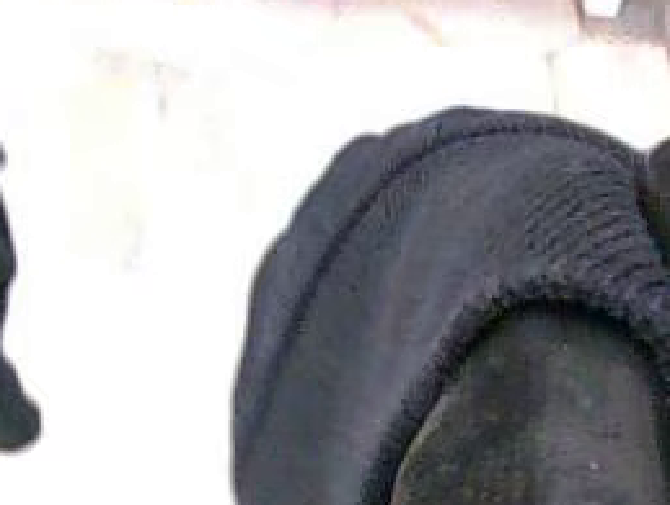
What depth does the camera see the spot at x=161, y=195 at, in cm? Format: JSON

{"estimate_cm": 99}

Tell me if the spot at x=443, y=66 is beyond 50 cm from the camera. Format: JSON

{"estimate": true}

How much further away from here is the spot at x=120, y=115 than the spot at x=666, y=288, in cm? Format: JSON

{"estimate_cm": 98}

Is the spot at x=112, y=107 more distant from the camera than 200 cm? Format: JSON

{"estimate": false}

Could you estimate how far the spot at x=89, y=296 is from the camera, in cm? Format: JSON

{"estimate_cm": 92}

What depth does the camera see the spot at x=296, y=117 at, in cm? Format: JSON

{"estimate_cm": 104}

